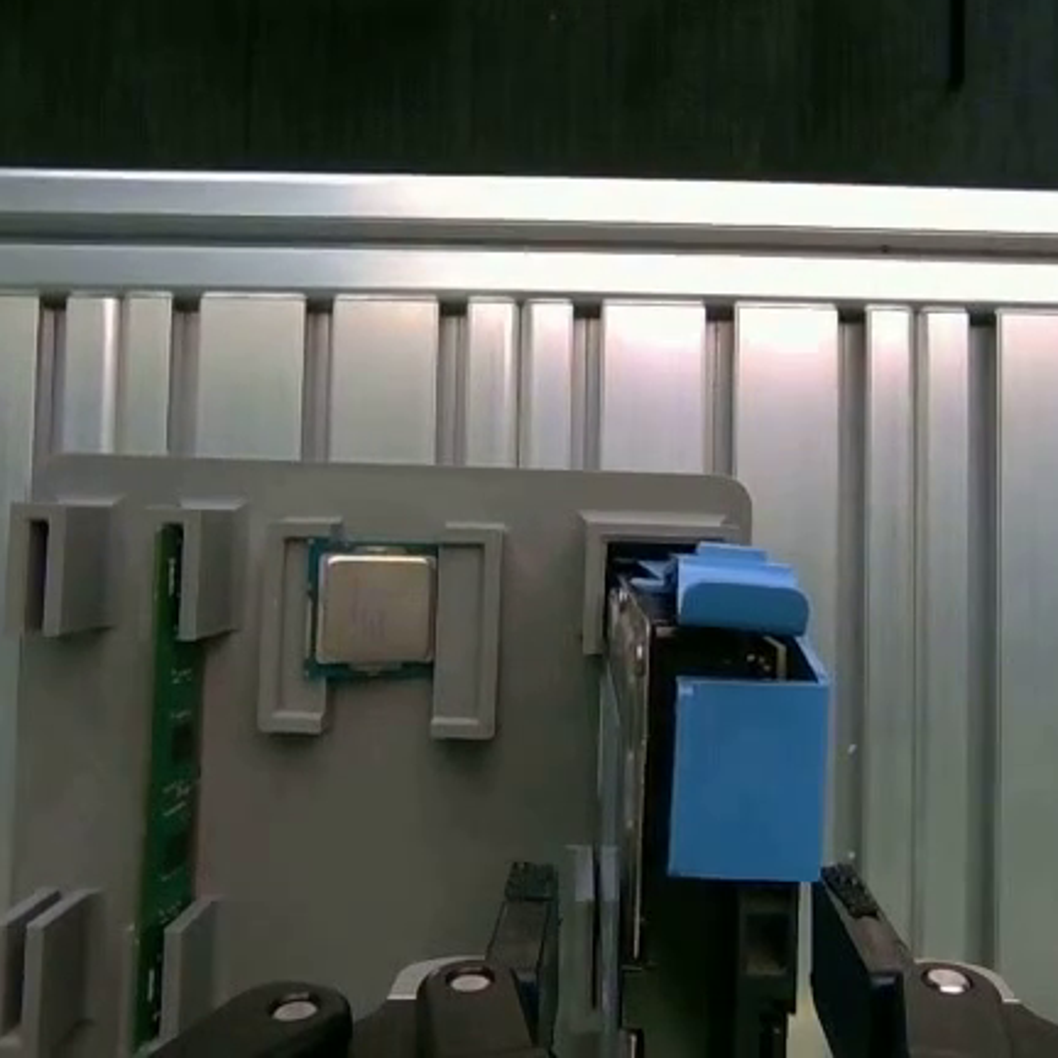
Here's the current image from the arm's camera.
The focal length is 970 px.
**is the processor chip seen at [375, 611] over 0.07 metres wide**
No.

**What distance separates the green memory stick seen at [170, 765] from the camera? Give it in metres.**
Roughly 0.251 metres.

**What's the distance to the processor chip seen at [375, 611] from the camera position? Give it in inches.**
Depth: 10.3 inches.

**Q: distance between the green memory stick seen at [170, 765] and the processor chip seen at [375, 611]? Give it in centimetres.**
Close to 6.5 centimetres.

